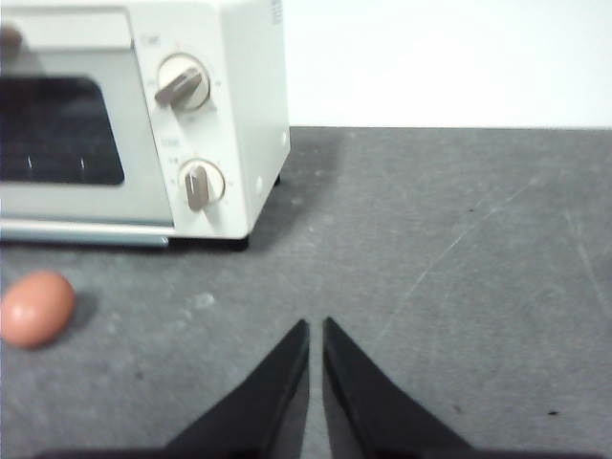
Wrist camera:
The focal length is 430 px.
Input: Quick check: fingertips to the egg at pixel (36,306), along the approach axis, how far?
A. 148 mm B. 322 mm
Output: A. 148 mm
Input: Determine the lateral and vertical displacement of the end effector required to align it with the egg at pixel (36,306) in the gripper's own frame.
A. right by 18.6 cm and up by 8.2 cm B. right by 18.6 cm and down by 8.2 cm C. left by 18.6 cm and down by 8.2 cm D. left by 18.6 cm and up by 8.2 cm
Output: C. left by 18.6 cm and down by 8.2 cm
